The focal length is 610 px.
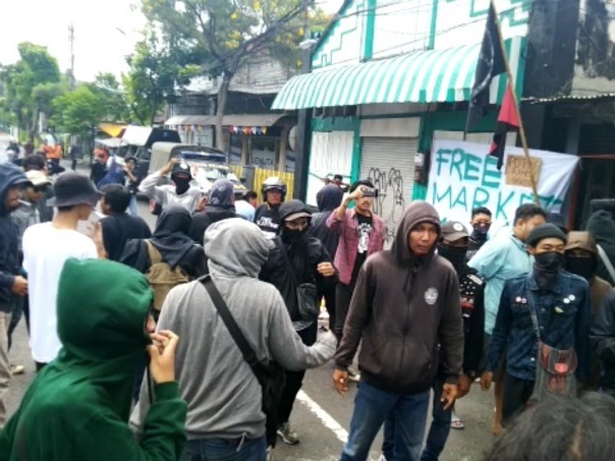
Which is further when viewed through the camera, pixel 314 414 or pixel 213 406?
pixel 314 414

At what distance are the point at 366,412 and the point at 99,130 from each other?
134ft

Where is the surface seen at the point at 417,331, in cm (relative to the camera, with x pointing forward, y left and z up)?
(323, -58, -53)

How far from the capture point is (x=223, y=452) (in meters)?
2.61

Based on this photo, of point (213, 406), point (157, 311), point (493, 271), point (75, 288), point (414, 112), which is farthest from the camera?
point (414, 112)

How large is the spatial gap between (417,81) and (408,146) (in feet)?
7.34

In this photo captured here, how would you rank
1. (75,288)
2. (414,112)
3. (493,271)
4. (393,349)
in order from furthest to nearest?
(414,112) → (493,271) → (393,349) → (75,288)

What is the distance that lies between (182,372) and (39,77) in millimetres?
51684

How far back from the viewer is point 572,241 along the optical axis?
4.09m

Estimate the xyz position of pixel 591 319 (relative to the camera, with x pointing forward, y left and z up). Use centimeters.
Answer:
(384, -179, -56)

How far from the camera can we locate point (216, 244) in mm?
2735

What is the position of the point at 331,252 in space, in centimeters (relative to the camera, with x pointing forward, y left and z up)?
(579, -23, -21)

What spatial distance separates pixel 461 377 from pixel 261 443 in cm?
140

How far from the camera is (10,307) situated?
158 inches

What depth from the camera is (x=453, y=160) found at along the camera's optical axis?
10.1 metres

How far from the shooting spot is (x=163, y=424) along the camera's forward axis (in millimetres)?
1822

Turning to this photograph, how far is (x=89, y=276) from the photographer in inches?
68.6

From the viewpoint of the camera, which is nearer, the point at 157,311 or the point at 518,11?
the point at 157,311

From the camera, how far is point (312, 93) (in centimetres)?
1300

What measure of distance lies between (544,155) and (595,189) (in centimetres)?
82

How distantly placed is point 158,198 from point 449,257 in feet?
12.9

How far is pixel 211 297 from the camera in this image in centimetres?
261

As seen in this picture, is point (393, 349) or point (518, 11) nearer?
point (393, 349)
